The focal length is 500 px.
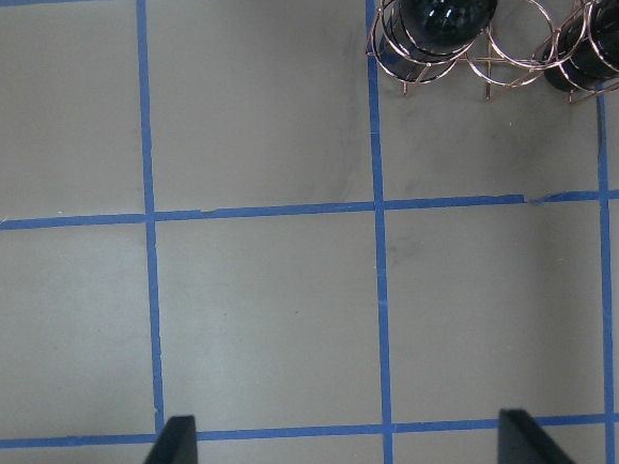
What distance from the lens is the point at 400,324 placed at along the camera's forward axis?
53.4 cm

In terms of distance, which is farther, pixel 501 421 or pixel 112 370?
pixel 112 370

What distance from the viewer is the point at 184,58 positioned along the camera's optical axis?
1.750 ft

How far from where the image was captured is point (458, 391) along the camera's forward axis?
1.753ft

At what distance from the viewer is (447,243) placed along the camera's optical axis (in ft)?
1.749

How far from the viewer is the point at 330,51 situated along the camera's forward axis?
1.747 ft

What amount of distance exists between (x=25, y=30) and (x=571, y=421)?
28.53 inches

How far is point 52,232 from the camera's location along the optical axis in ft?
1.757

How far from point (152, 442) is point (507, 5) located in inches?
23.77

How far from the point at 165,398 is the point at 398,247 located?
30.1cm

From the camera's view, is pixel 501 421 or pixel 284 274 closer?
pixel 501 421

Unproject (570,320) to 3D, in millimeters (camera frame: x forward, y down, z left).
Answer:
(533, 95, -280)

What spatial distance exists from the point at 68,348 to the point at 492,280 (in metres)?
0.463

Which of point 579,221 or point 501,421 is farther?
point 579,221

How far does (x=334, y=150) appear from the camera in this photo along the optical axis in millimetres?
533

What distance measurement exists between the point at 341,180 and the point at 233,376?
242 mm

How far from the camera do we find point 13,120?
1.755ft

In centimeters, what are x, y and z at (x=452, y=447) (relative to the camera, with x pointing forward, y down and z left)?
(53.5, 23.3, -15.5)

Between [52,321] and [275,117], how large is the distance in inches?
12.88

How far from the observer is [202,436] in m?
0.537

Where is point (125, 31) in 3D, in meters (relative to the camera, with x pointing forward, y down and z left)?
(0.533, -0.214, 0.197)
